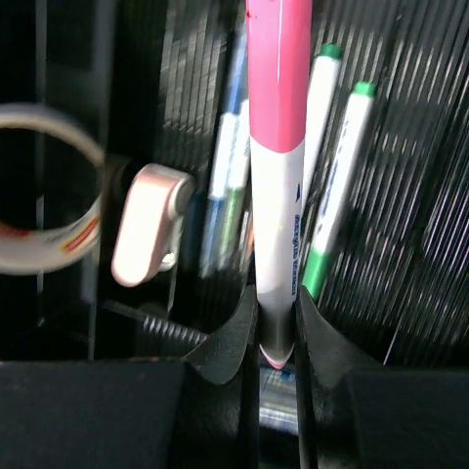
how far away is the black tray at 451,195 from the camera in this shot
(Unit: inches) The camera is 7.8in from the black tray at 451,195.
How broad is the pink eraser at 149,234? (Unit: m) 0.033m, roughly.
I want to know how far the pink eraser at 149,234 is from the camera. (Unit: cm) About 21.4cm from the camera.
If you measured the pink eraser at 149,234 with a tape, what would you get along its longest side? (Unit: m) 0.070m, roughly.
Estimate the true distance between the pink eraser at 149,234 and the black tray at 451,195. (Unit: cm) I'd say 16.5cm.
